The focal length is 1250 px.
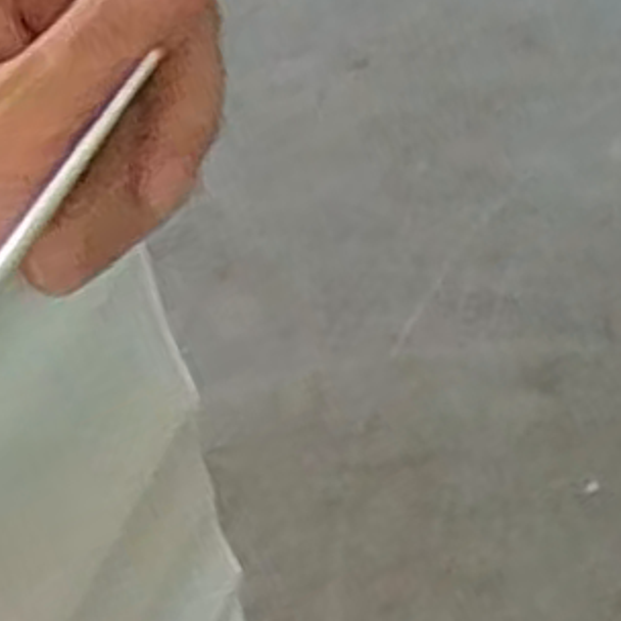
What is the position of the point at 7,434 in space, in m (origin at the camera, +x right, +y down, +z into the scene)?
(-0.069, 0.028, 0.285)

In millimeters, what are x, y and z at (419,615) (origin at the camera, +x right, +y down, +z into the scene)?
(132, 368, 1512)

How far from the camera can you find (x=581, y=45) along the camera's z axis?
2117mm

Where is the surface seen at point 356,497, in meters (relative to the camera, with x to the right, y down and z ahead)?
(0.058, 0.238, 1.596)

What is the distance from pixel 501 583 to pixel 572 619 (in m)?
0.09

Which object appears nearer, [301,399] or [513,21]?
[301,399]

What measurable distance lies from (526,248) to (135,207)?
1656mm

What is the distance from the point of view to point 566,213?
193.1 centimetres

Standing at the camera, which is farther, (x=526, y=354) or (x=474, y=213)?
(x=474, y=213)

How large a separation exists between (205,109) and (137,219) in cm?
3.0

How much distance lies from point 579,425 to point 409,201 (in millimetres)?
438

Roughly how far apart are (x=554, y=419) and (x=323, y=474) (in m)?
0.32

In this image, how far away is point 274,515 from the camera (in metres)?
1.57

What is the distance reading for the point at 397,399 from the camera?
166.4cm

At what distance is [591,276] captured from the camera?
6.045ft

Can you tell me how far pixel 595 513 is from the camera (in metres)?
1.59

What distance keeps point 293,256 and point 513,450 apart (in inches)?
17.12

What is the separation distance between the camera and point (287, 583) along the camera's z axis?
1.52m

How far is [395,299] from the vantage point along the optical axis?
5.903ft

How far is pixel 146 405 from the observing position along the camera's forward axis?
34.8 centimetres

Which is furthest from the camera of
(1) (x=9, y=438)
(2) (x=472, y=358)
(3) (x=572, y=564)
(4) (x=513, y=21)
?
(4) (x=513, y=21)

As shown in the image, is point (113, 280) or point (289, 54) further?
point (289, 54)

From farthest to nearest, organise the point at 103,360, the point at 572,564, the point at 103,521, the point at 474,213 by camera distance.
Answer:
the point at 474,213 > the point at 572,564 > the point at 103,521 > the point at 103,360
